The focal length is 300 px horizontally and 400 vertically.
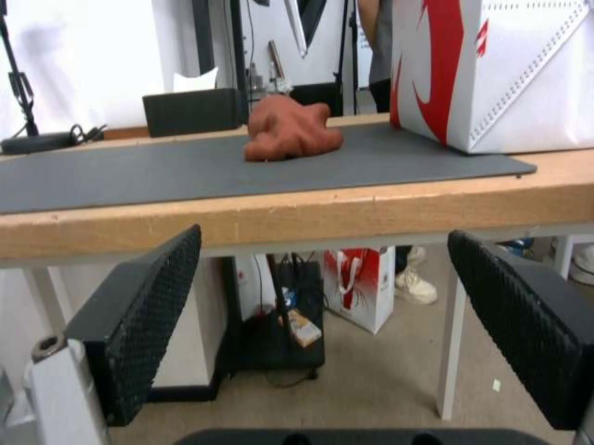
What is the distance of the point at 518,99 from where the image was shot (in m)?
0.32

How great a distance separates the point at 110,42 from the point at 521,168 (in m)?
1.04

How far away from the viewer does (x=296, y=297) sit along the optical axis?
1513 mm

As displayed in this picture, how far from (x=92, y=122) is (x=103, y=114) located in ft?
0.14

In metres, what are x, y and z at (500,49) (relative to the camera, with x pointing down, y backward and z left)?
(-0.132, -0.303, -0.209)

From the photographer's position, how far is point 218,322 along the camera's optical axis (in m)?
1.24

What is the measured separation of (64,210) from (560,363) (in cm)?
34.4

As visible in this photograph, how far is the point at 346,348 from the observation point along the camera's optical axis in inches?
52.35

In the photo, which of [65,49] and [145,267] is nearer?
[145,267]

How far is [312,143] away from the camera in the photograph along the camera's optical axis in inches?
15.85

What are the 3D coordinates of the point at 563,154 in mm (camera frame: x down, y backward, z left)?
(-54, -322, -289)

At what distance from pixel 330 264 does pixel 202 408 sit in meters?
0.73

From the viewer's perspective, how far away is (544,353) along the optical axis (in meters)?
0.08

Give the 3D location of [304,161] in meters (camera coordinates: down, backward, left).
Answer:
(-0.058, -0.381, -0.013)

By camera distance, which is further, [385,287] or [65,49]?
[385,287]

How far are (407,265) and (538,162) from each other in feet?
4.78

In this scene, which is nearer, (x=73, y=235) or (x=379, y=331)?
(x=73, y=235)

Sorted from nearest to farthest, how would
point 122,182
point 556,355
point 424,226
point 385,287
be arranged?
point 556,355 < point 424,226 < point 122,182 < point 385,287

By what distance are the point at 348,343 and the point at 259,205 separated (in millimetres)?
1206

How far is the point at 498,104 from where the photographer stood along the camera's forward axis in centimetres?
31.9

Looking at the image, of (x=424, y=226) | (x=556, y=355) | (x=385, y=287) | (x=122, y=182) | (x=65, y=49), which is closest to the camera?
(x=556, y=355)

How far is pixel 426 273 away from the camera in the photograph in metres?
1.73

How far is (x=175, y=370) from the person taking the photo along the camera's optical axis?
3.847 ft
